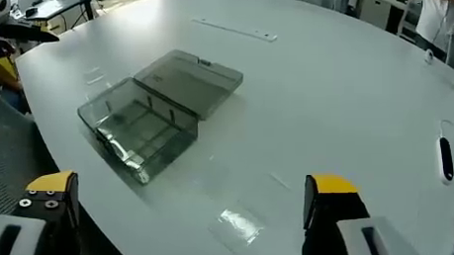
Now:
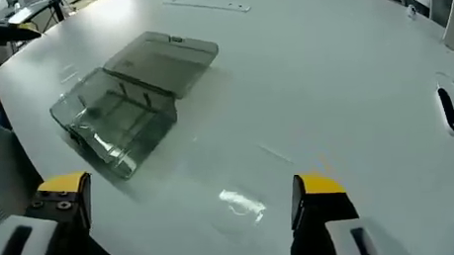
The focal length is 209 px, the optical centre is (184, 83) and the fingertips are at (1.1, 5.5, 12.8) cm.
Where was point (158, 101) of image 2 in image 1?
[183, 119]
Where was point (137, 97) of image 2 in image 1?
[163, 112]
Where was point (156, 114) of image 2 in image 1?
[180, 131]
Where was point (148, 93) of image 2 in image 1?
[174, 110]
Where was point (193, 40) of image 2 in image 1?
[220, 66]
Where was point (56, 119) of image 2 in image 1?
[84, 119]
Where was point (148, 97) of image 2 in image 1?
[173, 113]
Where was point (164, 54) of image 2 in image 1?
[192, 75]
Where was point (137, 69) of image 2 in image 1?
[166, 85]
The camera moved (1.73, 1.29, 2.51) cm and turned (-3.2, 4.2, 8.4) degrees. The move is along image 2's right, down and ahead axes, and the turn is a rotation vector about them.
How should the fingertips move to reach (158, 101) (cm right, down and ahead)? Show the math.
Same point in image 1: (183, 119)
Lens distortion: small
With the camera's turn undone = (183, 119) rotated by (3.2, -4.2, -8.4) degrees = (172, 108)
Parallax in x = 172 - 158 = 14 px
Pixels from centre = 172 - 184 = -12 px
Depth = (focal length * move right - pixels from centre * move ahead) / parallax = (209 * 1.73 - (-12) * 2.51) / 14 = (361.57 - (-30.12)) / 14 = 391.69 / 14 = 28.0 cm
Right of the camera = (x - centre x) * depth / focal length = (158 - 184) * 28.0 / 209 = -3.5 cm
Down from the camera = (y - centre y) * depth / focal length = (101 - 83) * 28.0 / 209 = 2.4 cm
From the fingertips = (right, down, depth) - fingertips = (-3.5, 2.4, 28.0) - (1.1, 5.5, 12.8) = (-4.6, -3.1, 15.2) cm
Between the fingers? no
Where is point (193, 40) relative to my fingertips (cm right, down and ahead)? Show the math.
Same point in image 1: (220, 66)
Lens distortion: small
With the camera's turn undone = (220, 66) rotated by (3.2, -4.2, -8.4) degrees = (201, 50)
Parallax in y = 50 - 40 = 10 px
Pixels from centre = 50 - 83 = -33 px
Depth = (focal length * move down - pixels from centre * move ahead) / parallax = (209 * 1.29 - (-33) * 2.51) / 10 = (269.61 - (-82.83)) / 10 = 352.44 / 10 = 35.2 cm
Right of the camera = (x - centre x) * depth / focal length = (193 - 184) * 35.2 / 209 = 1.5 cm
Down from the camera = (y - centre y) * depth / focal length = (40 - 83) * 35.2 / 209 = -7.2 cm
From the fingertips = (right, down, depth) - fingertips = (1.5, -7.2, 35.2) - (1.1, 5.5, 12.8) = (0.4, -12.7, 22.4) cm
Between the fingers? no
